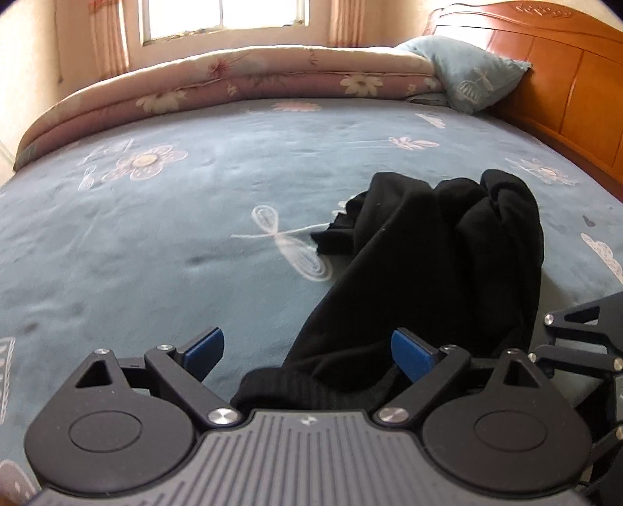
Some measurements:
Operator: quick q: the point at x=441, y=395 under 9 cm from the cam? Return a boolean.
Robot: True
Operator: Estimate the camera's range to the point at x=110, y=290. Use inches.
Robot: 9.3
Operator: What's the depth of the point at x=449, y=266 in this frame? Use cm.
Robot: 19.7
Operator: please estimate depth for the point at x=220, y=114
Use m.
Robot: 0.723
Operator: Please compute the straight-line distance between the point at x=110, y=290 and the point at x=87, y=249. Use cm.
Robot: 10.1
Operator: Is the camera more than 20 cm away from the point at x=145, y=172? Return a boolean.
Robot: True
